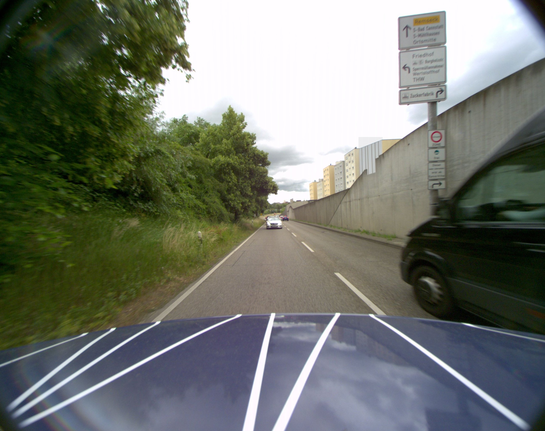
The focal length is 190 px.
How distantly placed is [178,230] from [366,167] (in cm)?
7486

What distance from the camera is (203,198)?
48.7 feet

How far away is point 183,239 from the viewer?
7.48 meters

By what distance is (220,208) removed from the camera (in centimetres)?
1488

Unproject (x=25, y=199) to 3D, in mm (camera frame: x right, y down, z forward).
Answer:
(-3264, -236, 2514)

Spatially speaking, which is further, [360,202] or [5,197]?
[360,202]

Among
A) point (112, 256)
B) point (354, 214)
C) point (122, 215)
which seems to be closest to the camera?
point (112, 256)

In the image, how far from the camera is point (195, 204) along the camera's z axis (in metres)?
13.1

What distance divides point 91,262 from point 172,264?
6.08 ft

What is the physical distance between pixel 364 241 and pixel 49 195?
38.1ft

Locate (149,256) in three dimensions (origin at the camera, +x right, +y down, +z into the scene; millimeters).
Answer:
(-3238, 1001, 4978)

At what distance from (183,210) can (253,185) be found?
1020cm

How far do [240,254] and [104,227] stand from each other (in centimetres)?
472

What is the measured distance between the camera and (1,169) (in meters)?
2.82

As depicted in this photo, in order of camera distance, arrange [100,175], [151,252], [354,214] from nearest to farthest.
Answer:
1. [100,175]
2. [151,252]
3. [354,214]

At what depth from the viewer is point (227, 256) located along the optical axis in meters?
8.06

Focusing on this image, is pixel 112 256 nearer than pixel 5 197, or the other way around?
pixel 5 197

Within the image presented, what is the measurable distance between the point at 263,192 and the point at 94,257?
18.0m

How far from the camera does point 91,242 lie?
14.1ft

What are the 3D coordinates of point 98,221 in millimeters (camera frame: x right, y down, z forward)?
(-4984, 110, 5438)

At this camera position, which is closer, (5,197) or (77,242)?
(5,197)

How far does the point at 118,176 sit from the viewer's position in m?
5.27

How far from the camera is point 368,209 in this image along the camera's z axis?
1222 centimetres
